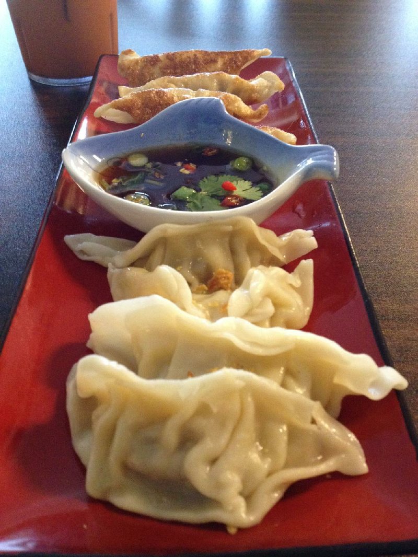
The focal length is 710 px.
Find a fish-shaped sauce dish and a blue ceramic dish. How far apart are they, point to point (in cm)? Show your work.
Fish-shaped sauce dish: at (209, 186), depth ≈ 28.9 cm
Blue ceramic dish: at (200, 132), depth ≈ 31.5 cm
Difference in the image plane ≈ 2.8 cm
Depth difference = 31.5 − 28.9 = 2.6 cm
Total distance = √(difference in the image plane² + depth difference²) = √(2.8² + 2.6²) = 3.8 cm
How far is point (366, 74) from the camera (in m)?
0.46
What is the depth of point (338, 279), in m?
0.26
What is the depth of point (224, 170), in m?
0.30
